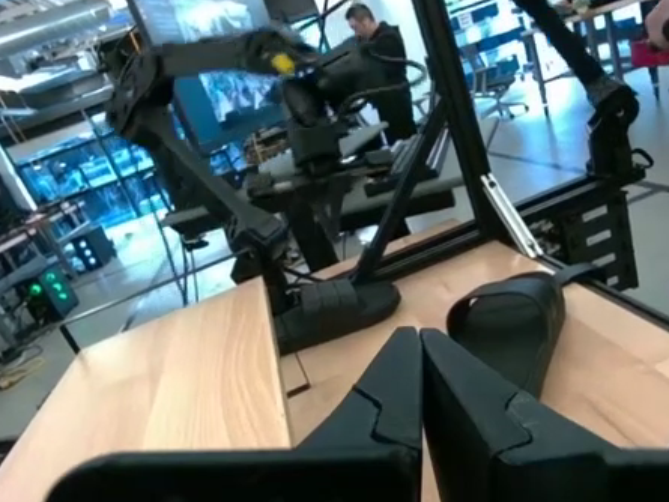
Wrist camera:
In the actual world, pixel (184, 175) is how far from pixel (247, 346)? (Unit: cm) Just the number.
39.6

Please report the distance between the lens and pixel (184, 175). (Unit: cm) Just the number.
70.3

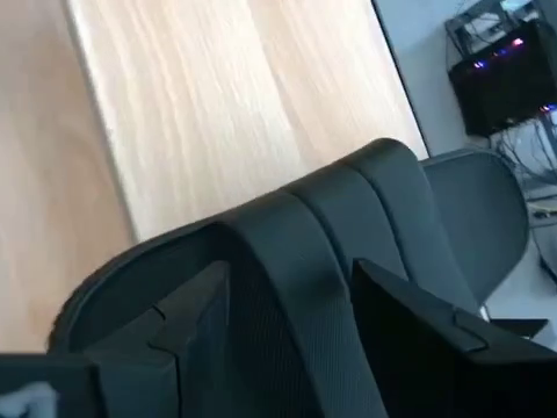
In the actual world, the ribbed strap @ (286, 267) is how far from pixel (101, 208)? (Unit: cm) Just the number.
21.0

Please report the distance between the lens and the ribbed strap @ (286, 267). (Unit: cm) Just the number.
10.8

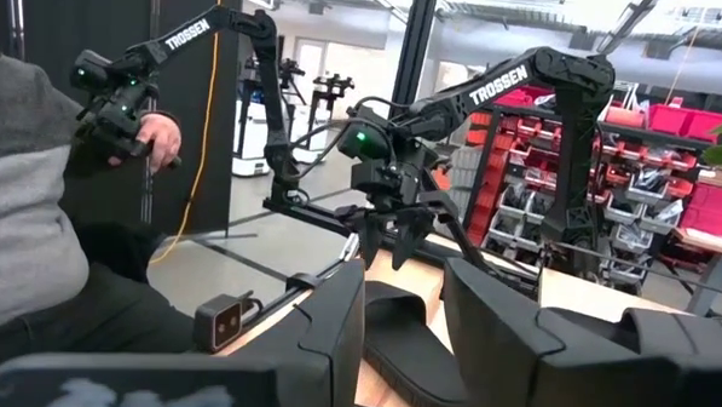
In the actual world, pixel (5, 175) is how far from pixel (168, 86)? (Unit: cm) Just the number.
160.3

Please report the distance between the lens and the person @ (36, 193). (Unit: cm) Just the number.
52.1

